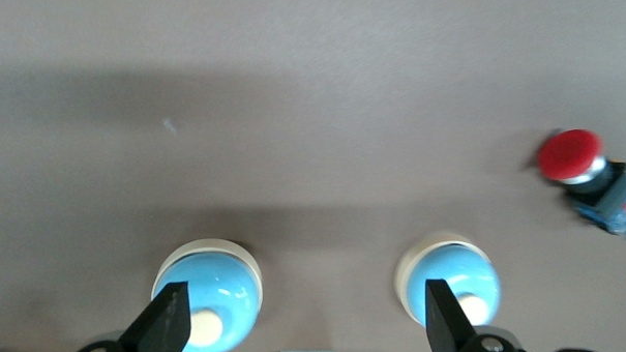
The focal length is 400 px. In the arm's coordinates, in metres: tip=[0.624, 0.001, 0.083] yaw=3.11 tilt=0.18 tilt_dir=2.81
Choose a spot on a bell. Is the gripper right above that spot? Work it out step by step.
Bell: pixel (207, 297)
Spot straight below the gripper: (291, 215)
Gap right in the picture ~ -0.047 m
Gap up in the picture ~ -0.028 m
Picture right, in the arm's axes = (cos(yaw), sin(yaw)) = (cos(3.11), sin(3.11)) = (-1.000, 0.032)
Picture up, in the arm's axes = (-sin(yaw), cos(yaw)) = (-0.032, -1.000)
Move = gap right * picture right + gap up * picture up = -0.047 * (-1.000, 0.032) + (-0.028) * (-0.032, -1.000) = (0.048, 0.026) m
Goal = tip + move = (0.624, 0.001) + (0.048, 0.026) = (0.672, 0.027) m
Distance to move = sqrt(0.048**2 + 0.026**2) = 0.055 m
Lined up (within 0.02 m)? 0.055 >= 0.02, so no
